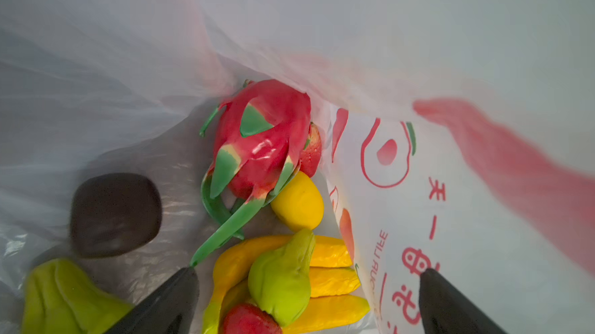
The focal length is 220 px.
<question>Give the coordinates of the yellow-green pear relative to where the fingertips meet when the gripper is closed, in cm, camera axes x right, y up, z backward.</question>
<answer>-2.0, -5.6, -10.5</answer>
